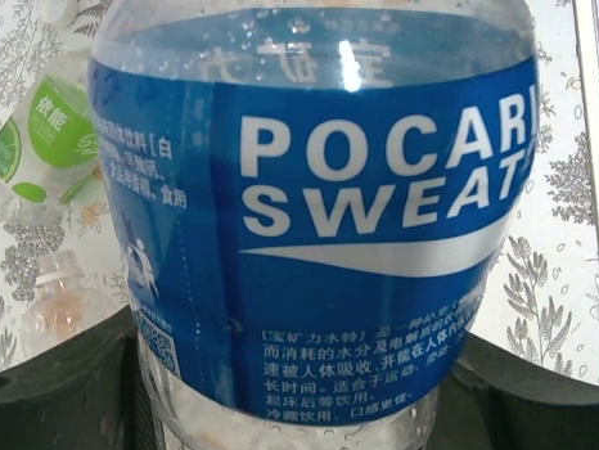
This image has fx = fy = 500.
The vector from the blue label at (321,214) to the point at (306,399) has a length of 2.6 centimetres.
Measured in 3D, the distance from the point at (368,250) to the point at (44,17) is 43.3 centimetres.
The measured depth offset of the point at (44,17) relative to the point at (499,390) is 32.2 centimetres.
